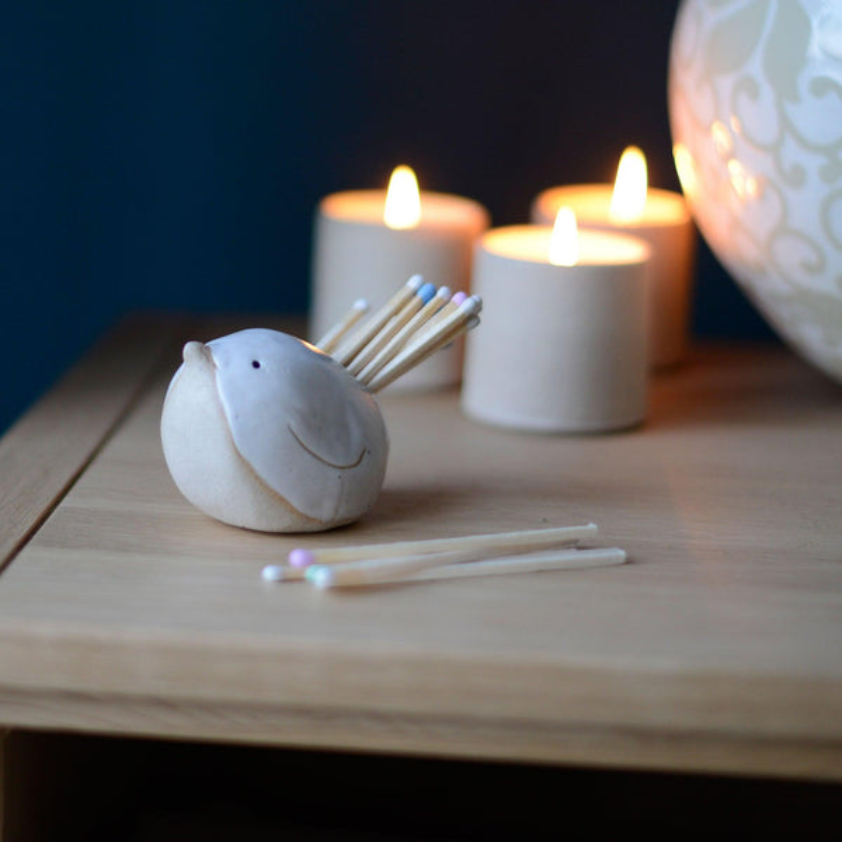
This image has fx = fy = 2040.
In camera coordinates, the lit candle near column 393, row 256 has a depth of 50.2cm.
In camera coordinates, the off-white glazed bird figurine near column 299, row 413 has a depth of 38.3cm.
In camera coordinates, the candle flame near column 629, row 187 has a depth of 53.0cm.
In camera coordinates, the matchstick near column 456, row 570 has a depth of 37.7cm.
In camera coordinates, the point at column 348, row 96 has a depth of 59.7cm.
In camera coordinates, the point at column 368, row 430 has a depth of 39.5cm.
